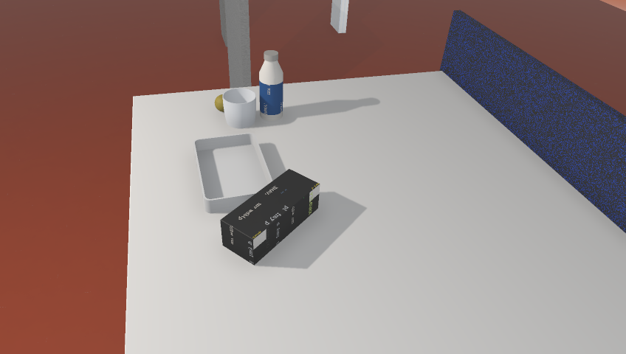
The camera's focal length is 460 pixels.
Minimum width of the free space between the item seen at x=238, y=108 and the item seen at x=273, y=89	12 millimeters
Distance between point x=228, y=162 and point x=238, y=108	136 millimeters
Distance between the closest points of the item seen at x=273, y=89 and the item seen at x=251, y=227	256 millimeters
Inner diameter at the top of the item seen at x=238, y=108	69 millimeters
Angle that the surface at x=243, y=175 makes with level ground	0 deg
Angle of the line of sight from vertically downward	52 deg
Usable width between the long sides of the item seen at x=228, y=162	117 millimeters
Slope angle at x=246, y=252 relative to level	90 deg
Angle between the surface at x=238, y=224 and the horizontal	1 deg
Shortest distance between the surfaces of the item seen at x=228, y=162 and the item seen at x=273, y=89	103 millimeters
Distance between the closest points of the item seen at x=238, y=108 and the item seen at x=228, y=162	62 millimeters
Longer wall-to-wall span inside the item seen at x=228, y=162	186 millimeters
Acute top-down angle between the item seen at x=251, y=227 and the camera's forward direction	34 deg
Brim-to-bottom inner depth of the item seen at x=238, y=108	55 millimeters
